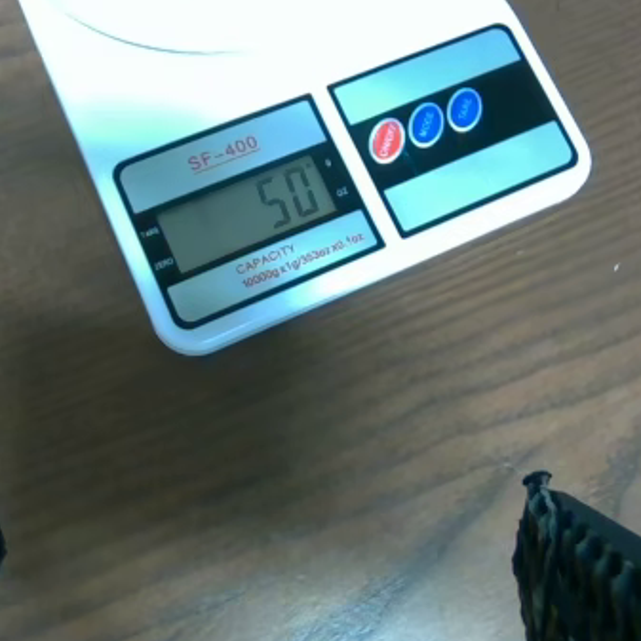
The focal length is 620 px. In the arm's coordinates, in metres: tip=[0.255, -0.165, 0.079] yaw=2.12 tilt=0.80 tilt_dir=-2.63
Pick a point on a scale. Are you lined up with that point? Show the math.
Scale: pixel (324, 126)
Where the gripper would land if lowered vertically: (241, 527)
Offset right in the image ≈ 0.023 m
Offset up in the image ≈ 0.121 m
Image right, in the arm's axes = (cos(yaw), sin(yaw)) = (cos(2.12), sin(2.12)) = (-0.522, 0.853)
Image up, in the arm's axes = (-sin(yaw), cos(yaw)) = (-0.853, -0.522)
Move = offset right * image right + offset up * image up = 0.023 * (-0.522, 0.853) + 0.121 * (-0.853, -0.522) = (-0.115, -0.044) m
Goal = tip + move = (0.255, -0.165) + (-0.115, -0.044) = (0.140, -0.209) m
Length of the move = sqrt((-0.115)^2 + (-0.044)^2) = 0.123 m
Lined up (within 0.02 m)? 0.123 >= 0.02, so no
